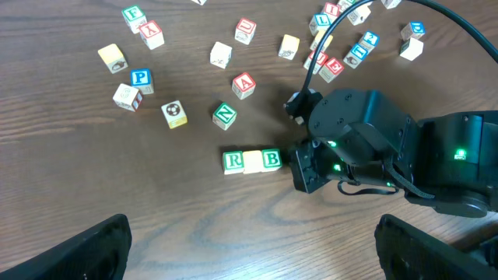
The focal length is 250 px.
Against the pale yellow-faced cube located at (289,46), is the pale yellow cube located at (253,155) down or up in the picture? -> down
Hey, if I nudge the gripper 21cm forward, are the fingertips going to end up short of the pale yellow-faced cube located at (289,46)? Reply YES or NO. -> YES
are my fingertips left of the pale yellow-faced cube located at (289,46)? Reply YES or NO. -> YES
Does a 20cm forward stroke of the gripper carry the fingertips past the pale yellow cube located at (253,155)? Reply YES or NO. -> NO
